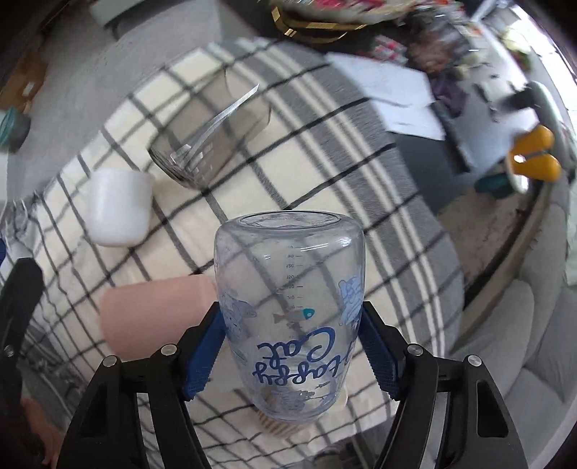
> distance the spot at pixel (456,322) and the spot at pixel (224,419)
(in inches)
13.9 inches
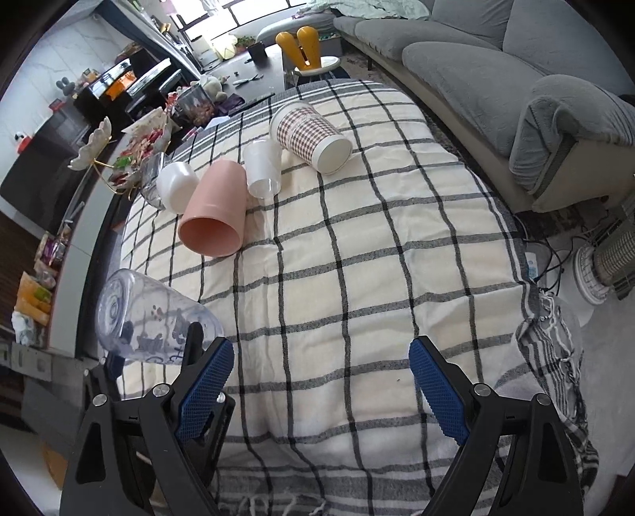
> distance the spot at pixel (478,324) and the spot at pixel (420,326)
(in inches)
2.1 inches
